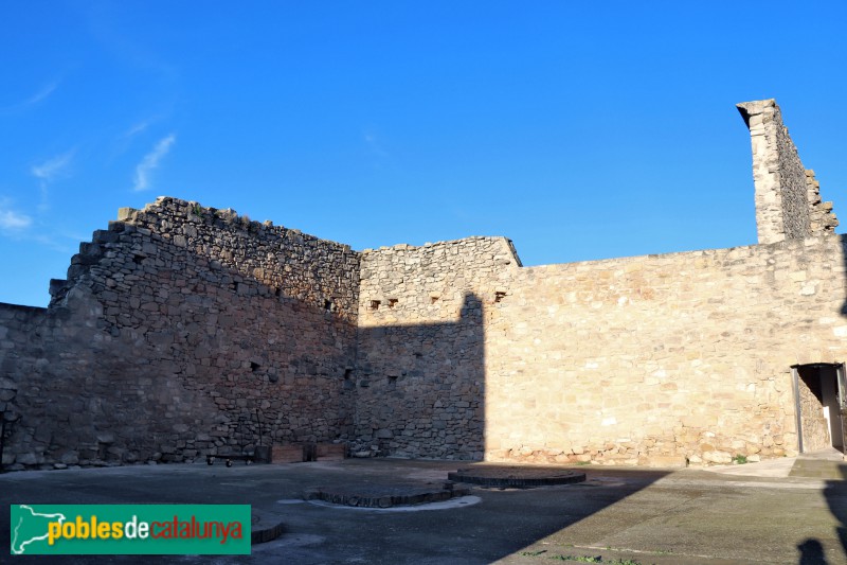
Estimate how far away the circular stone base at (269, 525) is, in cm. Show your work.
Opposite edges: (251, 527), (287, 527)
Actual size ≈ 26.6 cm
Size in pixels = 287 - 251 = 36 px
Focal length ≈ 710 px
Depth = focal length · actual size / size in pixels = 710 · 26.6 / 36 = 524.6 cm
